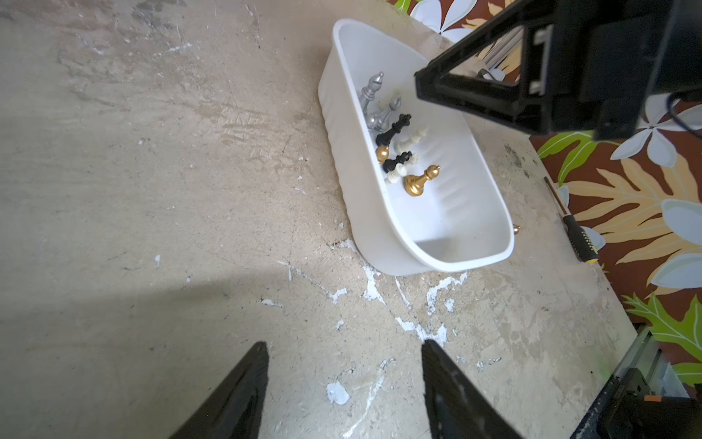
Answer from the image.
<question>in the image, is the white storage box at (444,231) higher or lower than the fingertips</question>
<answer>higher</answer>
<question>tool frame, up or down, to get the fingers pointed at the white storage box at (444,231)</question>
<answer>down</answer>
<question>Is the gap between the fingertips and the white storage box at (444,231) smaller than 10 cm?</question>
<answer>no</answer>
